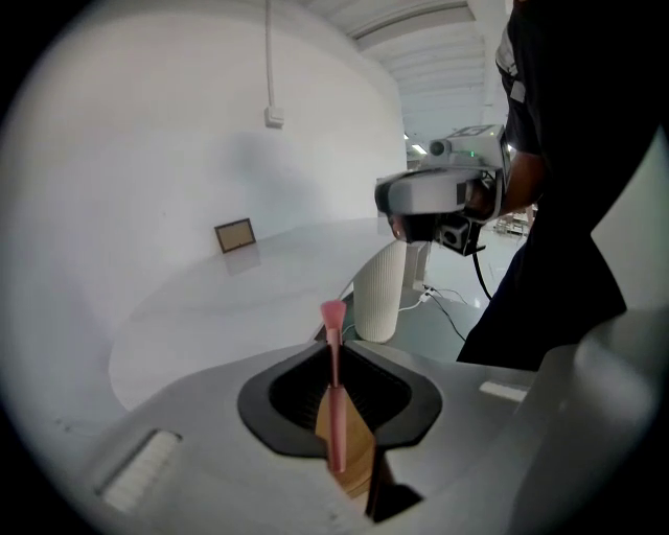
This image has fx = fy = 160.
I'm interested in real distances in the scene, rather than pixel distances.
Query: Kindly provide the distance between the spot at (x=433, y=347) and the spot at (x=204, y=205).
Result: approximately 141.1cm
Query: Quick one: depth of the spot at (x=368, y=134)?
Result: approximately 122.4cm
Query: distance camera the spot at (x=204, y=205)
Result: approximately 52.8cm
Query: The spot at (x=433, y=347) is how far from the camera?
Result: approximately 81.4cm
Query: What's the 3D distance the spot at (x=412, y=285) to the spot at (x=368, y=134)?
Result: approximately 155.6cm
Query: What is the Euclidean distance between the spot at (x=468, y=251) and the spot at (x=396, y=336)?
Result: approximately 96.0cm
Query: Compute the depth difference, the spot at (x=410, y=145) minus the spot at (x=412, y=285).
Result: approximately 301.3cm
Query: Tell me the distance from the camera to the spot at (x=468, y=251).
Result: approximately 16.0cm
